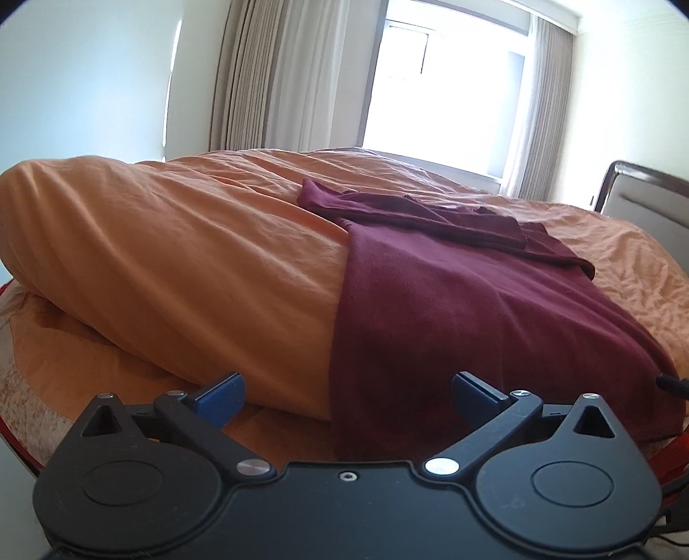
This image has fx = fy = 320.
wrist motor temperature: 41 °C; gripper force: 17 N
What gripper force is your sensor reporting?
My sensor reports a gripper force of 17 N.

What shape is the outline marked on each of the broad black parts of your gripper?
Each broad black part is marked with a rounded, oval outline.

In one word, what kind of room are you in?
Bedroom

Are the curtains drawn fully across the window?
No, they're open.

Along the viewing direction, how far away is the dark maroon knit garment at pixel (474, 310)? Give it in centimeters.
Roughly 23.4 centimeters

